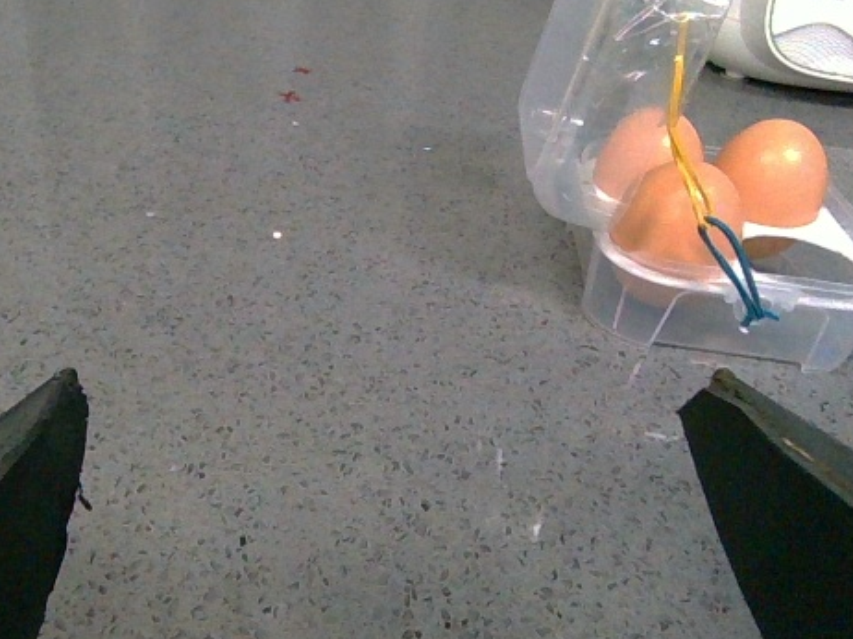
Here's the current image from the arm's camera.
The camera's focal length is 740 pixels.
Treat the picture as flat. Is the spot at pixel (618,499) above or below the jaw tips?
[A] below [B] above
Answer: [A]
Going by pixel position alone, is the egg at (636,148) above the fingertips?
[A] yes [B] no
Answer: [A]
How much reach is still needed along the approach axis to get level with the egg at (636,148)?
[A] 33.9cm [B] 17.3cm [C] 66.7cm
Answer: [B]
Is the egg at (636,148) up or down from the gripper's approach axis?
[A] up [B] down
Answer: [B]
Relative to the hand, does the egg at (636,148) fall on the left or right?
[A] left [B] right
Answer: [B]
